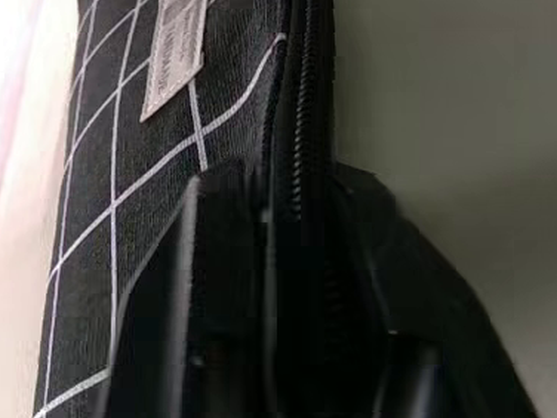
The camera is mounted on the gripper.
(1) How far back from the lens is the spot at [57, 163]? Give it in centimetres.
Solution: 20.5 cm
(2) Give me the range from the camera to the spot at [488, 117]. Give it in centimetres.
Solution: 9.4 cm
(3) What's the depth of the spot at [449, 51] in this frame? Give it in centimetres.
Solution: 10.1 cm
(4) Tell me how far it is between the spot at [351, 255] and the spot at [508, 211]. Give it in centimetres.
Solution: 2.7 cm
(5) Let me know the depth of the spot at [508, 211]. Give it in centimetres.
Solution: 8.8 cm
